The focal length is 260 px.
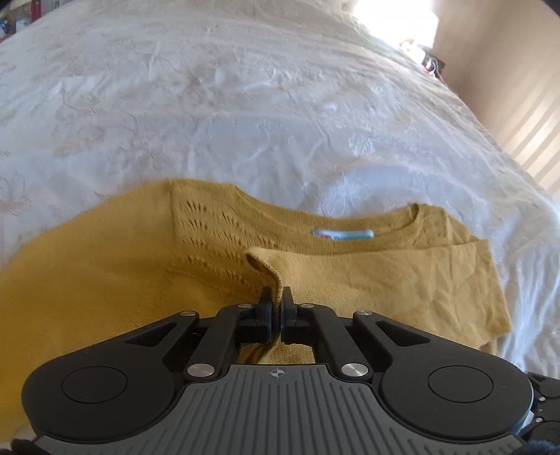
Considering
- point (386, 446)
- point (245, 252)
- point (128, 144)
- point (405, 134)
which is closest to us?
point (386, 446)

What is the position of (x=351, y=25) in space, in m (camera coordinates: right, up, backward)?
(0.310, 0.891, -0.811)

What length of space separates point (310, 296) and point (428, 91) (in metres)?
0.882

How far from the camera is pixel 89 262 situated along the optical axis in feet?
0.453

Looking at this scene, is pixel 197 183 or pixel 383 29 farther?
pixel 383 29

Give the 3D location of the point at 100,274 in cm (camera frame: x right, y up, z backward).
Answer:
(-11.4, -2.6, -13.8)

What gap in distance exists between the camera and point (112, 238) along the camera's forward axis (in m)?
0.151

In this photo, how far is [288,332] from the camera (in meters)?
0.099

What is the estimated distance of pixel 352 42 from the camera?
74.5 centimetres

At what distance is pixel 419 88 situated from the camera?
66.2 cm

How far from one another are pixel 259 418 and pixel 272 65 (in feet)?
1.611

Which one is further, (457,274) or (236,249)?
(457,274)

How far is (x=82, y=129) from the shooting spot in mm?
193

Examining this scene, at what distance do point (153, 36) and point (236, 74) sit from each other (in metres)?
0.264

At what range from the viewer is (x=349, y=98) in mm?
403

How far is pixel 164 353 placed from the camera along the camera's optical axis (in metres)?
0.065

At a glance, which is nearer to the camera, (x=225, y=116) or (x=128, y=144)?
(x=128, y=144)

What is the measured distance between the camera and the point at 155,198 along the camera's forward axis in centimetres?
17.5

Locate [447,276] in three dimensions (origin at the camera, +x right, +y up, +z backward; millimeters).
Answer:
(180, -45, -234)

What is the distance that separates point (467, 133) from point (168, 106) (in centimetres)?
75.7

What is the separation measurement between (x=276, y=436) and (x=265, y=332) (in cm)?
5.7

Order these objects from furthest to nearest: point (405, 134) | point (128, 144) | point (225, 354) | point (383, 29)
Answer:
point (383, 29)
point (405, 134)
point (128, 144)
point (225, 354)

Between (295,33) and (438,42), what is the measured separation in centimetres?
138.9
